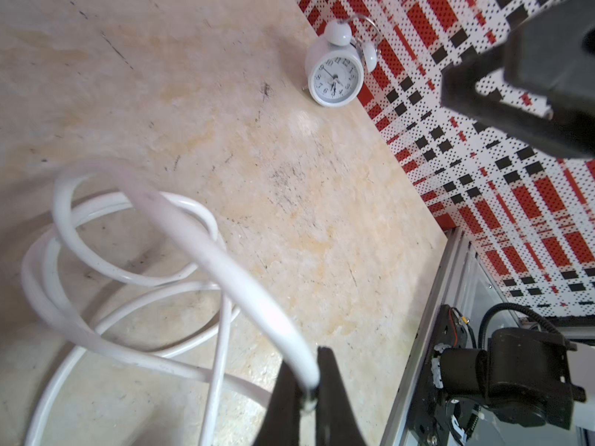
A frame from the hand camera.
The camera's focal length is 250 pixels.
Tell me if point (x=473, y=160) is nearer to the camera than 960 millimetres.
Yes
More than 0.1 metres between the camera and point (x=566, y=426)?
Yes
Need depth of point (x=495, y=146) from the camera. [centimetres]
45.2
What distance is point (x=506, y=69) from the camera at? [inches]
2.8
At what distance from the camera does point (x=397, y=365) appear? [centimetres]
33.9
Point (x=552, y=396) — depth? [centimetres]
23.0
